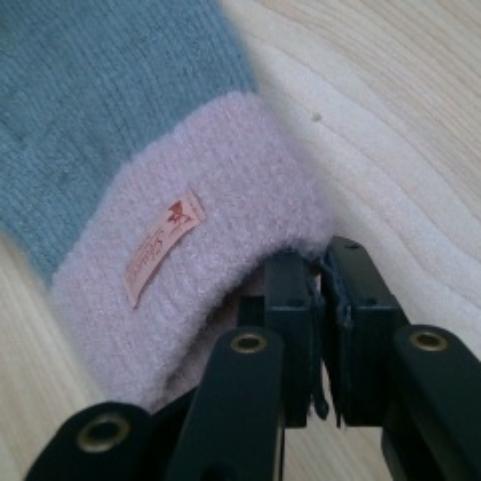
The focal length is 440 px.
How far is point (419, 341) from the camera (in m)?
0.07
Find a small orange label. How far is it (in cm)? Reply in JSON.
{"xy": [181, 217], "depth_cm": 11.6}
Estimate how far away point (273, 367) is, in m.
0.06
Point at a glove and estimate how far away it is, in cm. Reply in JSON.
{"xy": [129, 163], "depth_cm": 15.5}
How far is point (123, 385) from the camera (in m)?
0.11
